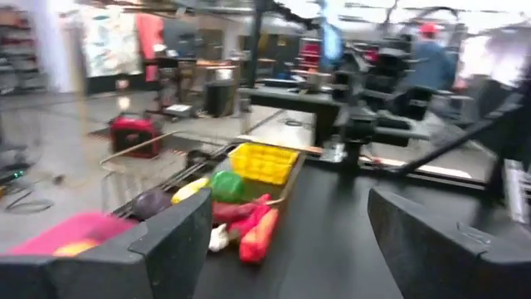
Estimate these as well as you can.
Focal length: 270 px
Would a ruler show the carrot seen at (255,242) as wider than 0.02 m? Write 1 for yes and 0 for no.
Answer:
1
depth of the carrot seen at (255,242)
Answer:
approximately 0.397 m
